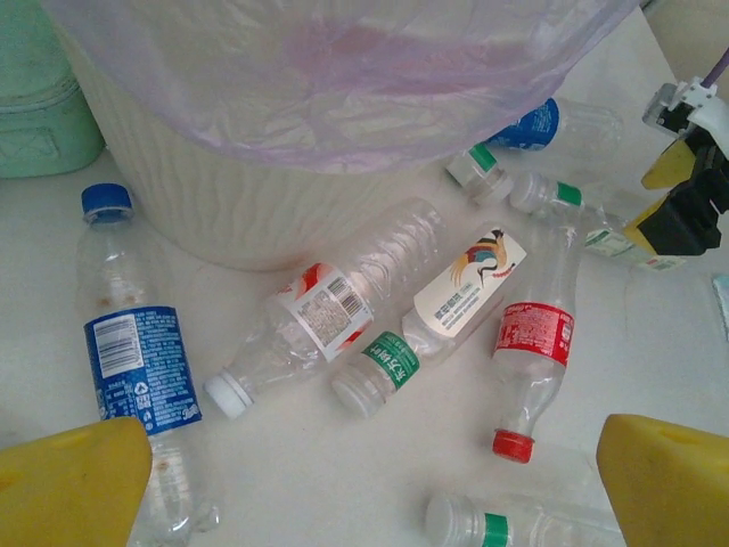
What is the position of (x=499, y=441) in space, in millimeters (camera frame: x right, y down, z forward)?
(110, 138, 365)

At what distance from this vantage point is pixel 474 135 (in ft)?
0.541

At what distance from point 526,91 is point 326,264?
203 millimetres

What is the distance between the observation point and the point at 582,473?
0.417 meters

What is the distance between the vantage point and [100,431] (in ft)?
0.274

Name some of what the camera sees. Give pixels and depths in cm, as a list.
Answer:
- mint-green case (40, 103): 26.9 cm

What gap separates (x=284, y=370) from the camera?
0.312 m

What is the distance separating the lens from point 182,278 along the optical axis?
347 mm

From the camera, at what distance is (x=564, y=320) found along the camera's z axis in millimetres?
381

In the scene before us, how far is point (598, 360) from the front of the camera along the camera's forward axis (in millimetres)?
464

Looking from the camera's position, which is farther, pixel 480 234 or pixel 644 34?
pixel 644 34

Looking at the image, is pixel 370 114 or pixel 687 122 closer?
pixel 370 114

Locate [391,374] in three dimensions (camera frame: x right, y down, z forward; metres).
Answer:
(0.019, 0.076, 0.335)

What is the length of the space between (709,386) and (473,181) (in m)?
0.369

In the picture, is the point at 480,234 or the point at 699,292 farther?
the point at 699,292

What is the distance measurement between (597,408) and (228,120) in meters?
0.455

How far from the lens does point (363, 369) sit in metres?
0.333

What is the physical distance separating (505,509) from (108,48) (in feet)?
1.211
